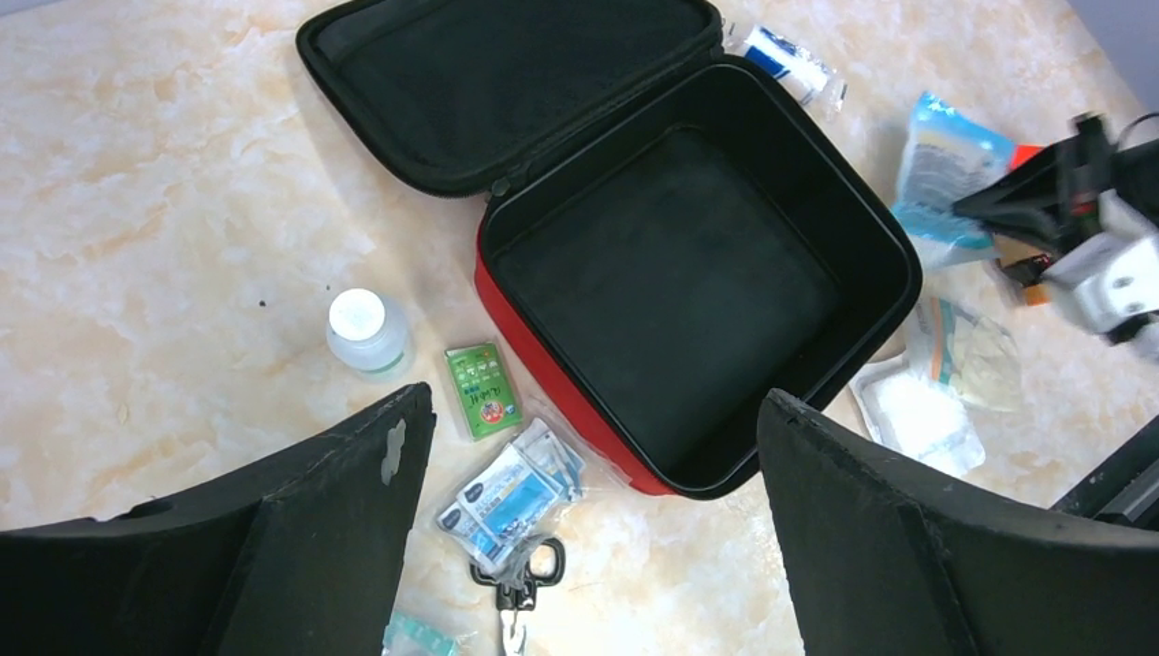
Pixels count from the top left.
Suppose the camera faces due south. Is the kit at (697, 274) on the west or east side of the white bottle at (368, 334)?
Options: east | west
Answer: west
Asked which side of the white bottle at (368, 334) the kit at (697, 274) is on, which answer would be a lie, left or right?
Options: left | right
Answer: left
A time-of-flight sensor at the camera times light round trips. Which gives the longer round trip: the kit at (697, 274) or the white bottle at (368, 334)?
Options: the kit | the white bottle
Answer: the kit
